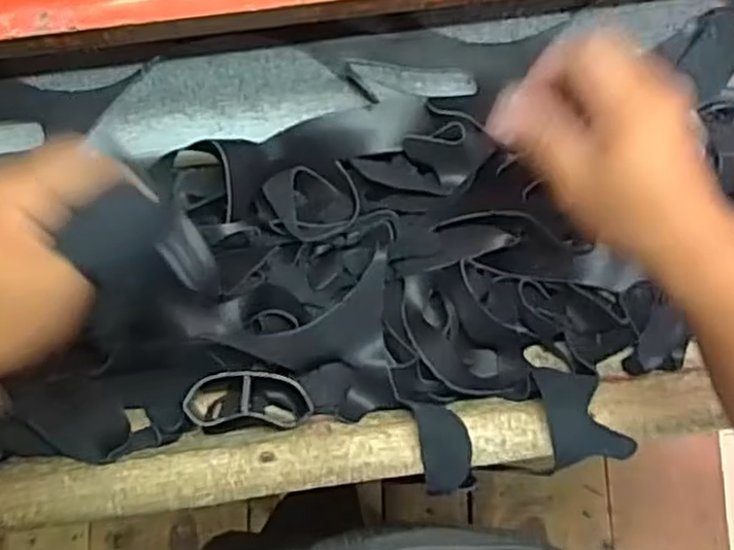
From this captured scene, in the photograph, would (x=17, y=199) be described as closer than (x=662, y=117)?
Yes

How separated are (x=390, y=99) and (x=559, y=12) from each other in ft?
0.46

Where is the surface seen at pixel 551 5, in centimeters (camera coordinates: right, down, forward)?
(13.2, -19.4, 55.4)

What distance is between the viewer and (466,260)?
0.50 metres

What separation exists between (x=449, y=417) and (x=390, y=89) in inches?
8.90

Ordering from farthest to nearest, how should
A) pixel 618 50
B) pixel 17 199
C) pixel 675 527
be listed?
pixel 675 527
pixel 618 50
pixel 17 199

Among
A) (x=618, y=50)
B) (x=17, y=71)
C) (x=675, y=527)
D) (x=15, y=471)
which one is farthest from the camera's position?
(x=675, y=527)

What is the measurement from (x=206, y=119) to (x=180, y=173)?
0.148 feet

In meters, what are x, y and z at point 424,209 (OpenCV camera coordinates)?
(0.039, -0.044, 0.517)

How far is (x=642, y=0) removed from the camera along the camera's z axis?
1.829 feet

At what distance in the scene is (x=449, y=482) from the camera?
1.525 feet

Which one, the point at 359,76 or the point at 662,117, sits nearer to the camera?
the point at 662,117

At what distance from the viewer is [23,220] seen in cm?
30.1

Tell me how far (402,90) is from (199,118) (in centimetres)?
14.2

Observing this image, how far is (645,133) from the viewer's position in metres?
0.37

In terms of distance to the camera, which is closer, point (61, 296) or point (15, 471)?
point (61, 296)

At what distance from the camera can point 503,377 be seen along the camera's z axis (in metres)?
0.51

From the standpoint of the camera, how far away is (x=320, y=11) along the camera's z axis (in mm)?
497

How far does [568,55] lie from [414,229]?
16.8 centimetres

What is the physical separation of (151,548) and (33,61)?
3.270 feet

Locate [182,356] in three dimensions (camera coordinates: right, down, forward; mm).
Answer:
(-119, 53, 485)

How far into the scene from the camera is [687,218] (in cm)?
37.6

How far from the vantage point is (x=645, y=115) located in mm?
368
